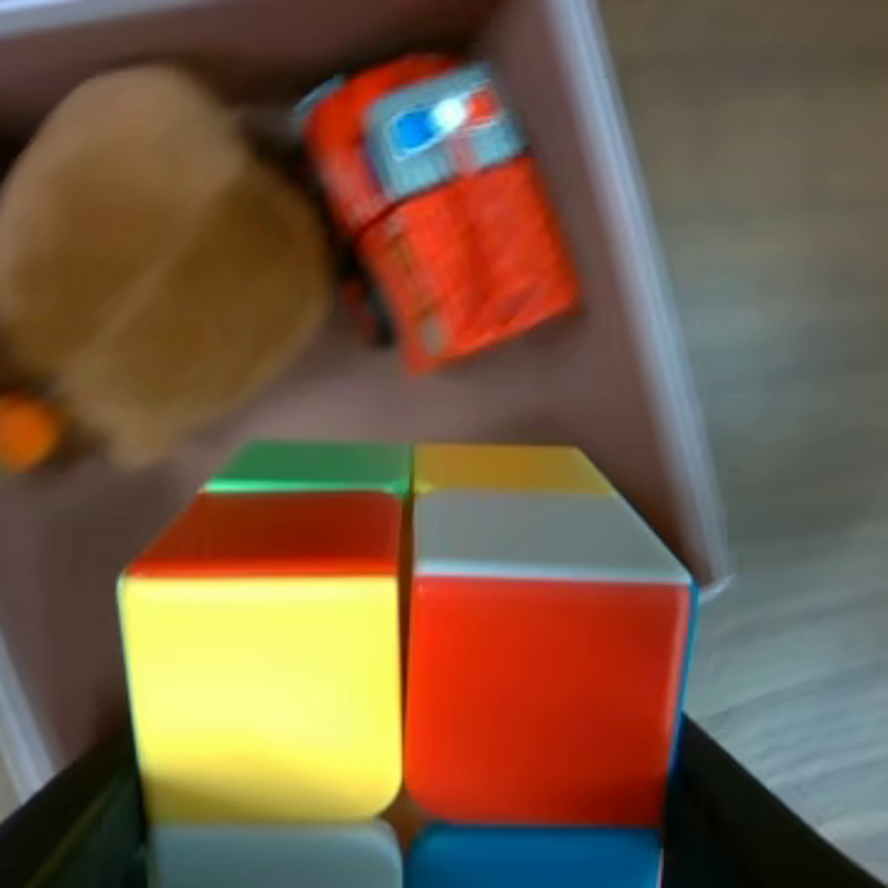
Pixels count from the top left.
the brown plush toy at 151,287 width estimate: 8.3 cm
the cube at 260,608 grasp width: 2.5 cm
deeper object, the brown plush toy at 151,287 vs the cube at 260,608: The brown plush toy
